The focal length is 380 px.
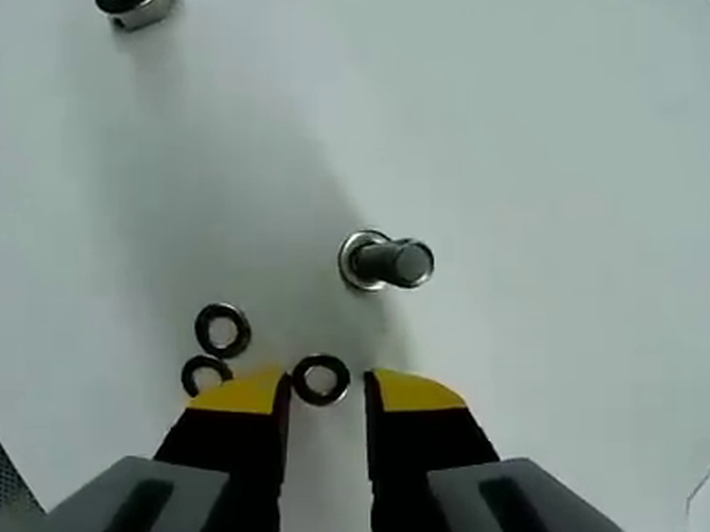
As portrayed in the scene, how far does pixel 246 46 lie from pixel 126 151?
0.062 m

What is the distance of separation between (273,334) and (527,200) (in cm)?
10.6

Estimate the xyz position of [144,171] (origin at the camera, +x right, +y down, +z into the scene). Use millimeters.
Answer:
(-76, -33, 121)

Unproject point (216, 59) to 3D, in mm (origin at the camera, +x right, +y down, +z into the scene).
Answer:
(-51, -78, 122)

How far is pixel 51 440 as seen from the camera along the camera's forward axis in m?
0.118

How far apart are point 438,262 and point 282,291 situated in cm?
5.5

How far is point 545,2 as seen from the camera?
0.452 ft

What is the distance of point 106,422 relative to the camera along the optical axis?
121mm

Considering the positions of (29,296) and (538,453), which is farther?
(538,453)

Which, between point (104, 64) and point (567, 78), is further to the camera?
point (567, 78)

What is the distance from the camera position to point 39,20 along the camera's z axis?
4.35 inches

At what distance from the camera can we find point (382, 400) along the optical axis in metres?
0.095

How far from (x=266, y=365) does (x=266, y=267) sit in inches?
1.35

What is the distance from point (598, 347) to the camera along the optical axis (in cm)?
14.3

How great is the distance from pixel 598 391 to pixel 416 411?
0.371ft

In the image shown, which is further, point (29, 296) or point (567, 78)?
point (567, 78)

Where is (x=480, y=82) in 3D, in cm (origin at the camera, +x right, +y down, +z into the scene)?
(5.2, -7.0, 13.4)

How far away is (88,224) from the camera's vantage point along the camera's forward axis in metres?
0.119

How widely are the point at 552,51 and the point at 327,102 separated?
10.9 cm

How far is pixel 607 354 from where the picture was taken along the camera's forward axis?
0.471ft

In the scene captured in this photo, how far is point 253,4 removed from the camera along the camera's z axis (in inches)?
4.85
